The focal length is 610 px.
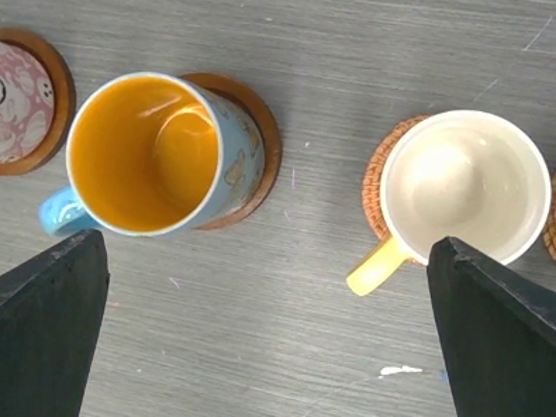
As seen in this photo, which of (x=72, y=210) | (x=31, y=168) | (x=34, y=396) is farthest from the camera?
(x=31, y=168)

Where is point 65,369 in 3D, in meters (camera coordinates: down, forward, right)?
(0.032, 0.121, -0.042)

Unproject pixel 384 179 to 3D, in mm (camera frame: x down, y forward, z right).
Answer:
(-15, 303, 53)

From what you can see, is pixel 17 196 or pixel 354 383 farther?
pixel 17 196

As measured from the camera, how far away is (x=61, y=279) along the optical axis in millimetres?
119

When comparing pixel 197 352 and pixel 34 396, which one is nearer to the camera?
pixel 34 396

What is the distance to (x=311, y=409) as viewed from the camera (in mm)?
430

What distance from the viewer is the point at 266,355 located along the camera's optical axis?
17.05 inches

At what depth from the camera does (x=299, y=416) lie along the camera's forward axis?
43.2 cm

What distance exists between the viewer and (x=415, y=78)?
40.2cm

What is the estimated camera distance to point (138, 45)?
1.425 feet

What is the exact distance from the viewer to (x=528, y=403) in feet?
0.305

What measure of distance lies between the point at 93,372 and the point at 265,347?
13.2 centimetres

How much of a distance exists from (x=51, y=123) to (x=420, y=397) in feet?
1.058

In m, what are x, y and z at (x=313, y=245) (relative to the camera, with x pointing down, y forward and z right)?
(0.025, 0.422, 0.024)

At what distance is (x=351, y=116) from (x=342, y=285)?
4.54 inches

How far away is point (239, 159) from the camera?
1.106ft

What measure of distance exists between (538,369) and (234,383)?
0.370m

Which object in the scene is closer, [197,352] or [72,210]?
[72,210]

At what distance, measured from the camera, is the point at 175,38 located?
0.429 m

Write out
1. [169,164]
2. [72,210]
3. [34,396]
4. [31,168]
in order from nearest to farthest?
1. [34,396]
2. [72,210]
3. [169,164]
4. [31,168]

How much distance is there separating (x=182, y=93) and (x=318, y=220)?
0.133 meters

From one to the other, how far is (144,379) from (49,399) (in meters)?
0.353
